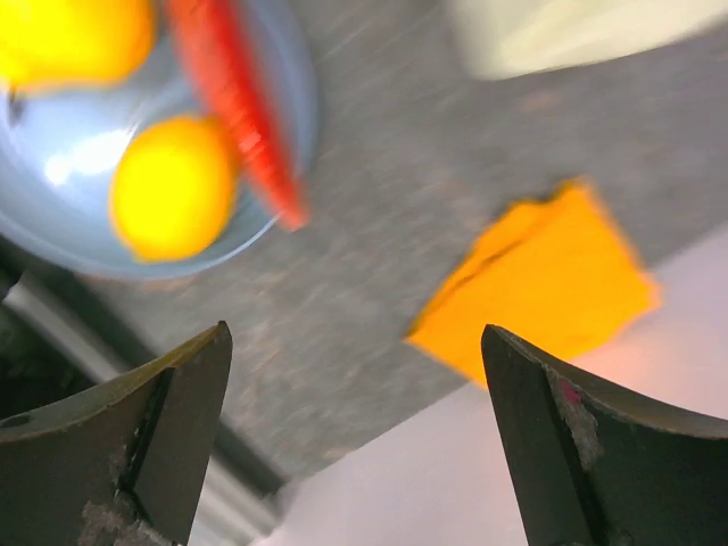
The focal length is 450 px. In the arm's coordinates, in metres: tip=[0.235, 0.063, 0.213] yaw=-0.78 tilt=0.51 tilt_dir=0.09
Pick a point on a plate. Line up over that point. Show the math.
Plate: pixel (305, 125)
Going straight down, the gripper lands at: (278, 206)
Offset right in the picture ≈ 0.034 m
Offset up in the picture ≈ 0.034 m
Picture right, in the arm's axes = (cos(yaw), sin(yaw)) = (cos(-0.78), sin(-0.78)) = (0.711, -0.703)
Picture up, in the arm's axes = (-sin(yaw), cos(yaw)) = (0.703, 0.711)
Move = offset right * picture right + offset up * picture up = 0.034 * (0.711, -0.703) + 0.034 * (0.703, 0.711) = (0.048, 0.000) m
Goal = tip + move = (0.235, 0.063) + (0.048, 0.000) = (0.283, 0.063) m
Distance to move = sqrt(0.048^2 + 0.000^2) = 0.048 m
Already lined up (within 0.02 m)? 0.048 >= 0.02, so no
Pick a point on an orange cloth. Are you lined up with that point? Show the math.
Orange cloth: pixel (546, 279)
Going straight down, the gripper lands at: (278, 206)
Offset right in the picture ≈ 0.268 m
Offset up in the picture ≈ -0.127 m
Picture right, in the arm's axes = (cos(yaw), sin(yaw)) = (cos(-0.78), sin(-0.78)) = (0.711, -0.703)
Picture up, in the arm's axes = (-sin(yaw), cos(yaw)) = (0.703, 0.711)
Move = offset right * picture right + offset up * picture up = 0.268 * (0.711, -0.703) + (-0.127) * (0.703, 0.711) = (0.101, -0.279) m
Goal = tip + move = (0.235, 0.063) + (0.101, -0.279) = (0.336, -0.216) m
Distance to move = sqrt(0.101^2 + (-0.279)^2) = 0.297 m
Lined up (within 0.02 m)? 0.297 >= 0.02, so no
